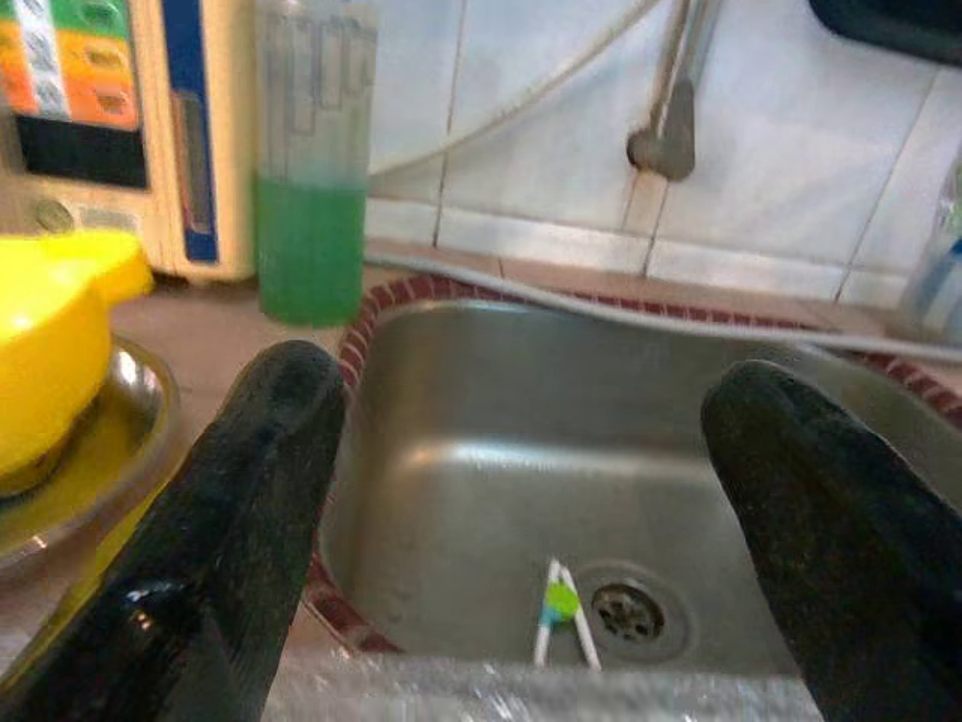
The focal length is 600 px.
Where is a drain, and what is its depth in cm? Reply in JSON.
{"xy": [639, 617], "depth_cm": 40.3}
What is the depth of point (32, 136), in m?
0.298
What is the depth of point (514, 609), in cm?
39.2
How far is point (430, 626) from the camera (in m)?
0.369
